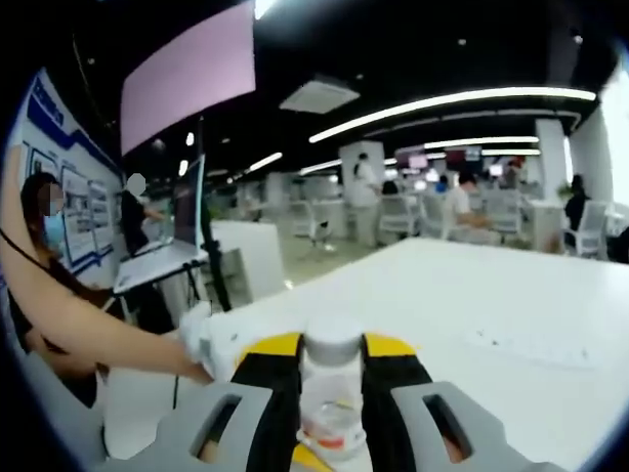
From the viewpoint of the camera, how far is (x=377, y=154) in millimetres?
4619

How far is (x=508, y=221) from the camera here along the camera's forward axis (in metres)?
1.908

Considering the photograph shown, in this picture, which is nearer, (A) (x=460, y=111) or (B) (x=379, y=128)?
(A) (x=460, y=111)

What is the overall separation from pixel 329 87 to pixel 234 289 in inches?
110.26

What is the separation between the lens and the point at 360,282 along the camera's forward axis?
580 millimetres

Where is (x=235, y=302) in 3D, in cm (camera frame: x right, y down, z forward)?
(-75.6, 62.3, 188.6)

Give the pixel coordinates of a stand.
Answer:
[165,250]

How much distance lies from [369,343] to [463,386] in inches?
9.40

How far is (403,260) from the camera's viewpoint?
0.693 metres

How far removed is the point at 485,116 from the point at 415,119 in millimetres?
1689

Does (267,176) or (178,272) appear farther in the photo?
(267,176)

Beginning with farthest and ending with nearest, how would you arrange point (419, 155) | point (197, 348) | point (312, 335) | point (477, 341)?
1. point (419, 155)
2. point (477, 341)
3. point (197, 348)
4. point (312, 335)

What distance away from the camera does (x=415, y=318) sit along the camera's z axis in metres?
0.366

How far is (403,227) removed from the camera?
2.776 metres

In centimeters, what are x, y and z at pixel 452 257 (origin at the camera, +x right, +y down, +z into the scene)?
(46.7, 7.3, 63.0)

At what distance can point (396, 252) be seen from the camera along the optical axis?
785mm

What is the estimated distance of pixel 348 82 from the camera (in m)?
2.615

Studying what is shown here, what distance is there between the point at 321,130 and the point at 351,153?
894 millimetres
